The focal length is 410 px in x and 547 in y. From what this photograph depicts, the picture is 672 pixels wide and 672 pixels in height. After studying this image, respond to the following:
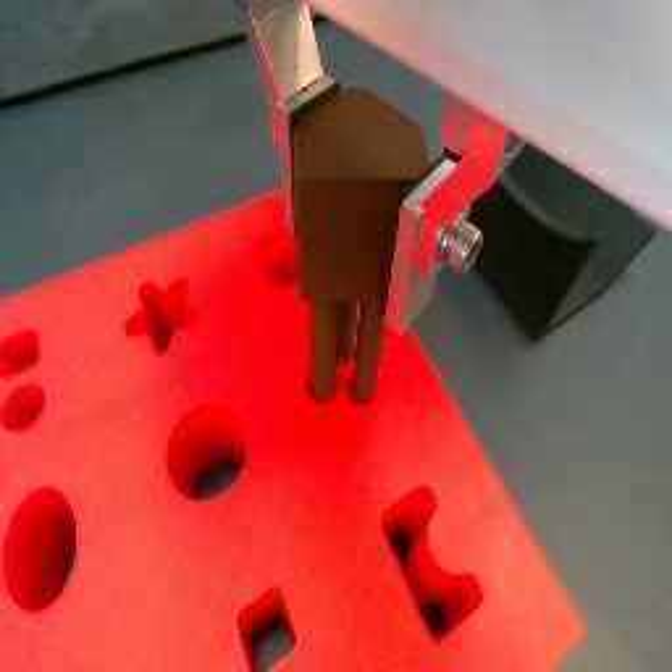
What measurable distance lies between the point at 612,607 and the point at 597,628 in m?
0.01

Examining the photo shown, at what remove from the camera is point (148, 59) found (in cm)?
40.4

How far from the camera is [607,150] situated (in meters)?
0.06

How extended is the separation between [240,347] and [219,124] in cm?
22.8

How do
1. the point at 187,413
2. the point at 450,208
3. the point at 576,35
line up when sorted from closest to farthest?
the point at 576,35
the point at 450,208
the point at 187,413

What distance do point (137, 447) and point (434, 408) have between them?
0.14 m

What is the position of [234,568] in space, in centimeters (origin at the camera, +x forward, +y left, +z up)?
(16.2, 3.7, -6.8)

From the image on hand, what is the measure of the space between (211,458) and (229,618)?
0.08 meters

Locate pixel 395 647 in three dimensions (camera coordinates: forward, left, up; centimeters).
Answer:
(15.3, -2.5, -8.7)

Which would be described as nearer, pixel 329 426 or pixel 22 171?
pixel 329 426

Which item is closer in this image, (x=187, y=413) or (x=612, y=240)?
(x=187, y=413)

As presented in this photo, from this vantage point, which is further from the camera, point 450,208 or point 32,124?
point 32,124

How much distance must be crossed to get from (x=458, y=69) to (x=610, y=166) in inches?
1.11

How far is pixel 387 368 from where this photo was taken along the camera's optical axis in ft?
0.68

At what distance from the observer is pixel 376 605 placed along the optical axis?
15.9 centimetres

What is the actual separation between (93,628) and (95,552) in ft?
0.07

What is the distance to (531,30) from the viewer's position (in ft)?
0.21

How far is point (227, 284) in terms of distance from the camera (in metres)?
0.23

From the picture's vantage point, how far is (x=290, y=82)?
0.12 meters

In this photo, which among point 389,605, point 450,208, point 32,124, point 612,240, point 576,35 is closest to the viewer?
point 576,35

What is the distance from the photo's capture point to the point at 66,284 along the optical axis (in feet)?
0.72

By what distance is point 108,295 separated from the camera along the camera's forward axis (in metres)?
0.22

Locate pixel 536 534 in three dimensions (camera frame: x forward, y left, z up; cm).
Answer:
(22.3, -11.4, -8.0)
